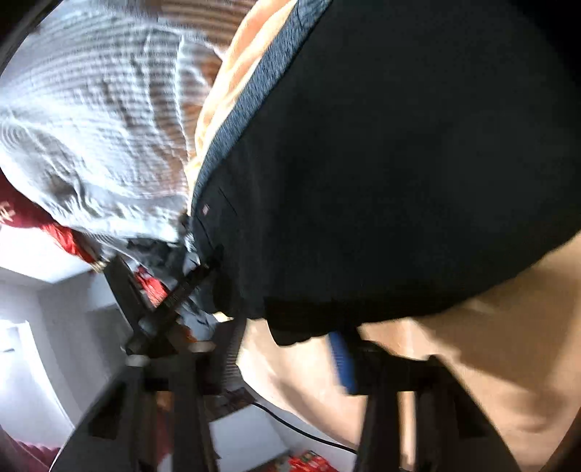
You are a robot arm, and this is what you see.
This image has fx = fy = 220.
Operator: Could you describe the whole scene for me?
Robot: A dark, soft-looking piece of fabric lies across a pale tan surface, with blurry black gripper parts reaching in from the bottom edge. Beyond it on the left are a whitish, puckered textile, some red patterned material and another dark device. The view is strongly tilted, and a thin black cable runs near the bottom.
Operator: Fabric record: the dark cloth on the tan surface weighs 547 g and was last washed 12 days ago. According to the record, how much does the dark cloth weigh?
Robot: The dark cloth weighs 547 g.
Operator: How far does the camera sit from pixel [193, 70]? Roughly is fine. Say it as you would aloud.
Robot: Seventeen centimetres.
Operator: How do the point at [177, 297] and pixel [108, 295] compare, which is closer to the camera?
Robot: The point at [177, 297].
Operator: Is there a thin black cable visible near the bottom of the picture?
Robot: Yes, there is.
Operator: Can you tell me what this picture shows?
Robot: It is a tilted close-up of a dark cloth item with a grey-blue edge lying on a pale tan surface, with dark gripper parts in the foreground and a cluttered room behind.
